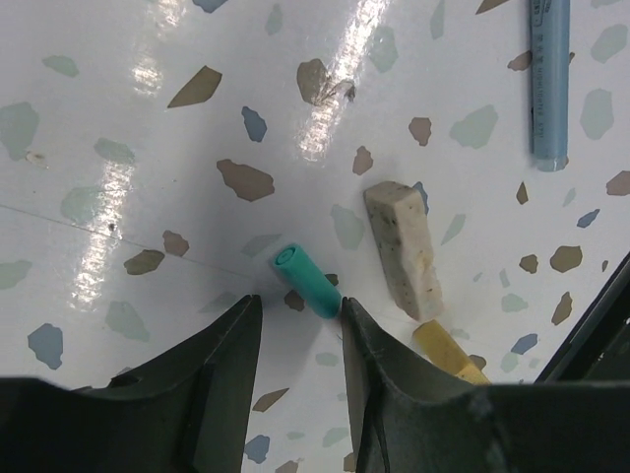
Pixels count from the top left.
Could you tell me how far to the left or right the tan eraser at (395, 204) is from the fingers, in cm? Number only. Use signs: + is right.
3.3
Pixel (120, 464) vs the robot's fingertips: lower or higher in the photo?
lower
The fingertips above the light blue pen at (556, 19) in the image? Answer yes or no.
no
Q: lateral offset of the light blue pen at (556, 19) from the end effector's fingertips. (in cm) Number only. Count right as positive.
8.7
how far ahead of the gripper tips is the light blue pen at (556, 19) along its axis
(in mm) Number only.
58
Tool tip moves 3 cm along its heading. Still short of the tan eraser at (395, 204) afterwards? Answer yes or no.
no
